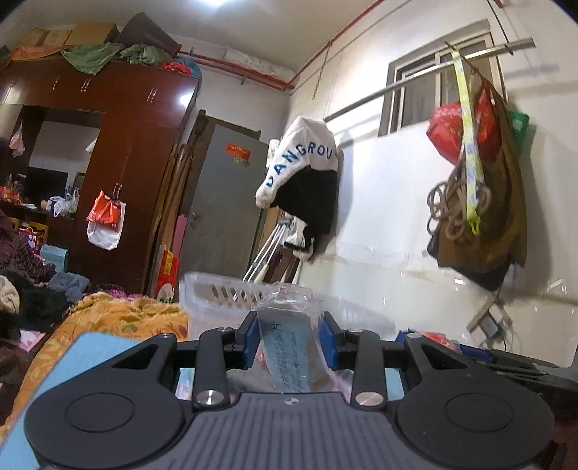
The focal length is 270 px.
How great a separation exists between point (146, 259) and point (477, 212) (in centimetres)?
244.7

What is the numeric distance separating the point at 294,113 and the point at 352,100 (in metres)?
1.21

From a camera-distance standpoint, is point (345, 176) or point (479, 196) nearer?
point (479, 196)

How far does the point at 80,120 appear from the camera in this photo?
1891mm

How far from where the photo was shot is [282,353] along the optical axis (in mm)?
143

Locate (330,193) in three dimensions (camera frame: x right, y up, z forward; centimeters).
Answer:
(24.7, 37.0, 154.6)

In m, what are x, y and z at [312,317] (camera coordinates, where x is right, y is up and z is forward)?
(0.012, -0.030, 0.133)

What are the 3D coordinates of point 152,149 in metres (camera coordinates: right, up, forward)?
(-1.227, 0.959, 2.064)

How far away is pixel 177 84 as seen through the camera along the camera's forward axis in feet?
6.66

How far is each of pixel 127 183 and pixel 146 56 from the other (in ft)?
4.36

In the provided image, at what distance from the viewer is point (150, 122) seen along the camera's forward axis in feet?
6.58

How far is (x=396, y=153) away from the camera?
1150mm

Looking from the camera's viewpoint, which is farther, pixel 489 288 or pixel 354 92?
pixel 354 92

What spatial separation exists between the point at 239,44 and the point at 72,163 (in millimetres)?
2333

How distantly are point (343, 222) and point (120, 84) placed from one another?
2.42 metres

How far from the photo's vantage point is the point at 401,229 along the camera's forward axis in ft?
3.47

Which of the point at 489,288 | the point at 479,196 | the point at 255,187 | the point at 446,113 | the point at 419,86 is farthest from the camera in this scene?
the point at 255,187

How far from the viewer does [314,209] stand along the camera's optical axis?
1485 millimetres

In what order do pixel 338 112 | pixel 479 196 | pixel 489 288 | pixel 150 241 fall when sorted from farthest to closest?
1. pixel 150 241
2. pixel 338 112
3. pixel 489 288
4. pixel 479 196

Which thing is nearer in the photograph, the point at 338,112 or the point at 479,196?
the point at 479,196

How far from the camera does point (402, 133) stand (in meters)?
1.12

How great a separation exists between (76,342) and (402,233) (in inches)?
43.61

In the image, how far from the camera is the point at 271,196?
133.5 centimetres
